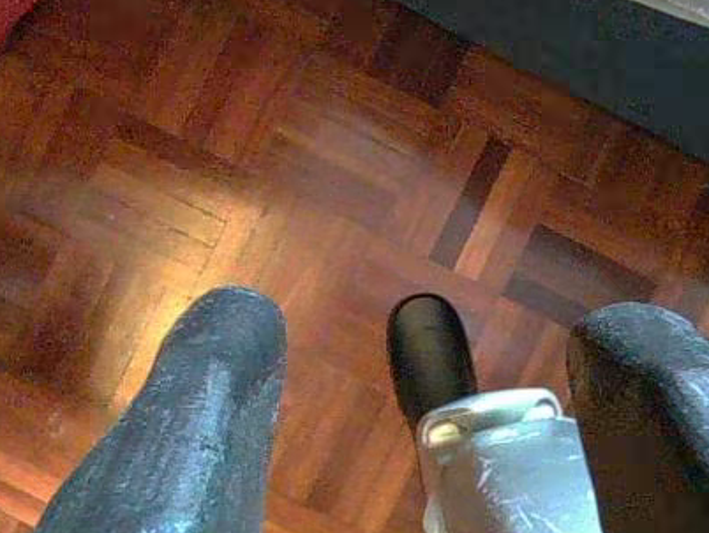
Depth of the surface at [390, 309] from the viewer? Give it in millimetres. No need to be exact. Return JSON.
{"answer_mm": 670}
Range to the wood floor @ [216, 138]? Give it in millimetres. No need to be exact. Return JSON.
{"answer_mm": 675}
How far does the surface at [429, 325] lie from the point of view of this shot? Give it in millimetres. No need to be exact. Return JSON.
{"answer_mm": 641}
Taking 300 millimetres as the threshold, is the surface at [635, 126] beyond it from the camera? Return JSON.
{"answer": true}
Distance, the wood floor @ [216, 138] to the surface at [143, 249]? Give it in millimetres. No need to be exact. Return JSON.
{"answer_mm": 125}
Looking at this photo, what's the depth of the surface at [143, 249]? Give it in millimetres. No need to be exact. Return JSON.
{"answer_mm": 672}
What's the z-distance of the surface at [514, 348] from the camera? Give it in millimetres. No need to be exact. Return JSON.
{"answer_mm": 668}
